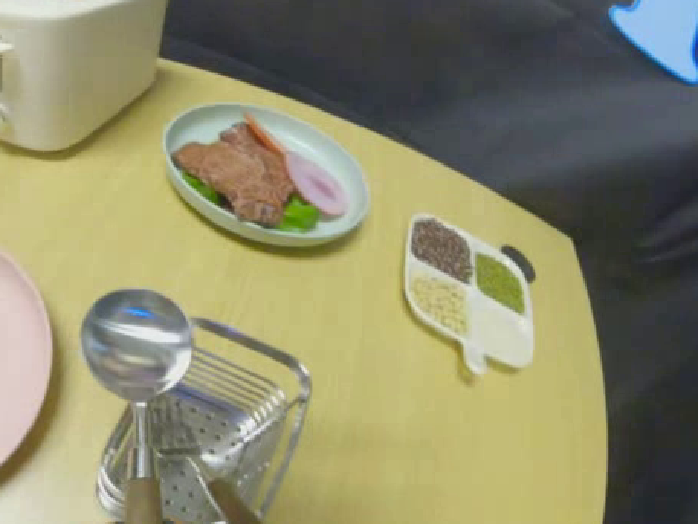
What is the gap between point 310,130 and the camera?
53.8cm

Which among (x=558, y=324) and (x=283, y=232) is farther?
(x=558, y=324)

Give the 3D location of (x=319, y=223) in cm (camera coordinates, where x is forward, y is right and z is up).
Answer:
(45.3, -2.5, 3.9)

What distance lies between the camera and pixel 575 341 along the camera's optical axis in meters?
0.550

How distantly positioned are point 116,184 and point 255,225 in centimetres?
13.7

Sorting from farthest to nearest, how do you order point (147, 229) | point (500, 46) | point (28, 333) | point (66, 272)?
point (500, 46) → point (147, 229) → point (66, 272) → point (28, 333)

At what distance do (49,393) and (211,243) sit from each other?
195 millimetres

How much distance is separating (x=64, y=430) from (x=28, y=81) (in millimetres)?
313

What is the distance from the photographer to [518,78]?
61.2 centimetres

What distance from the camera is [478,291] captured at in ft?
1.584

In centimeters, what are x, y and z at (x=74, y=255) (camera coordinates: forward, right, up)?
(33.7, -20.4, 1.0)

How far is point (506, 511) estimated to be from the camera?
0.366 metres

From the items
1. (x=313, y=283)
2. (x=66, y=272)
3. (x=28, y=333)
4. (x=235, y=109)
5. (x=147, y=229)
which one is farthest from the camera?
(x=235, y=109)

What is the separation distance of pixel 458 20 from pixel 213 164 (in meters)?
0.414

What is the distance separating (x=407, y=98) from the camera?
67.9 centimetres

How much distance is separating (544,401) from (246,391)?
0.319 m

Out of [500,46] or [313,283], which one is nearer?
[313,283]

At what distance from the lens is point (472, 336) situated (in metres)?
0.442

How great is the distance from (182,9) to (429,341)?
0.589 metres

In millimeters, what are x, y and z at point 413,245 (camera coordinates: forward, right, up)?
(484, 63, 19)

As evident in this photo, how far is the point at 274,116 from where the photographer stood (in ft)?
1.738

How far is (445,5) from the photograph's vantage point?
55.9 centimetres

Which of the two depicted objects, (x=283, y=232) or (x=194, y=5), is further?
(x=194, y=5)
